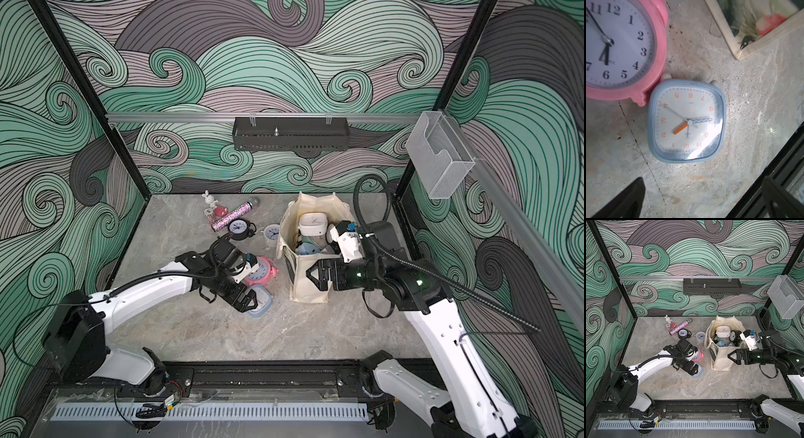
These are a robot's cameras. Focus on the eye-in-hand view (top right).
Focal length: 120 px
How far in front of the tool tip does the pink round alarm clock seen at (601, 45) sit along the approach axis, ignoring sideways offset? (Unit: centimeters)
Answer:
About 7.2 centimeters along the axis.
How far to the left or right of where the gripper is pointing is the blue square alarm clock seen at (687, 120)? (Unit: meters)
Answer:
It comes to 0.020 meters left.
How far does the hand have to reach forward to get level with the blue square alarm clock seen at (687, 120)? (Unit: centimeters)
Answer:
I'd say 6.3 centimeters.
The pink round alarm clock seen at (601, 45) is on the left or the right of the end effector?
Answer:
Left, no doubt.
